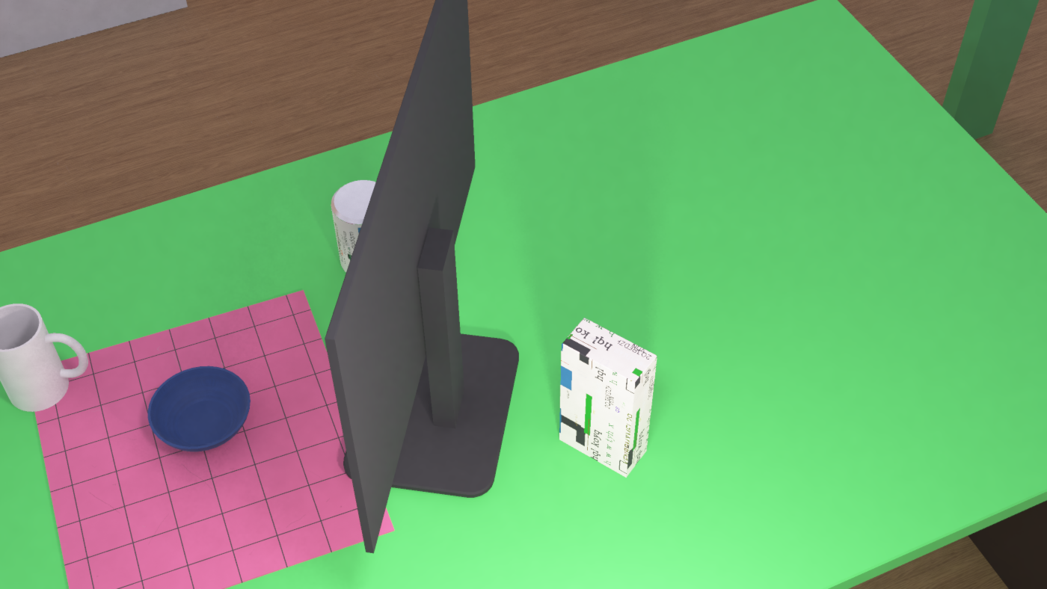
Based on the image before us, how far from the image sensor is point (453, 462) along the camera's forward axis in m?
1.492

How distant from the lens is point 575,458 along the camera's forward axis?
4.949 feet

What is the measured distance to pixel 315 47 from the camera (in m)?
3.316

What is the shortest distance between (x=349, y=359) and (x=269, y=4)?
252.6cm

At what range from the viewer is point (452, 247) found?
135.8cm

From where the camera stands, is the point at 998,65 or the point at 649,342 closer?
the point at 649,342

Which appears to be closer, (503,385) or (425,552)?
(425,552)

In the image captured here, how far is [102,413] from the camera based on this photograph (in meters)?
1.550

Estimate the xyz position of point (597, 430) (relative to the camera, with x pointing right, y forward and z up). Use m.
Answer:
(0.080, 1.462, -0.148)

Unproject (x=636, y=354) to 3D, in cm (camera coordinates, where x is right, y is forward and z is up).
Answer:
(11.6, 138.0, -6.2)

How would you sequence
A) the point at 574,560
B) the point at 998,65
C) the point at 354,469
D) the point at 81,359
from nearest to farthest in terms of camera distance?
the point at 354,469
the point at 574,560
the point at 81,359
the point at 998,65

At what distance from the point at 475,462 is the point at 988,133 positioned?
2027 mm

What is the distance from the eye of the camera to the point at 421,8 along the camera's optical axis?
3412 millimetres

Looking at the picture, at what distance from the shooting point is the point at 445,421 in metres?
1.515

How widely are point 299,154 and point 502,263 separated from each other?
148.2 cm

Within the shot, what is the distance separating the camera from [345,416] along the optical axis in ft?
3.628

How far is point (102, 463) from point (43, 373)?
0.123 meters
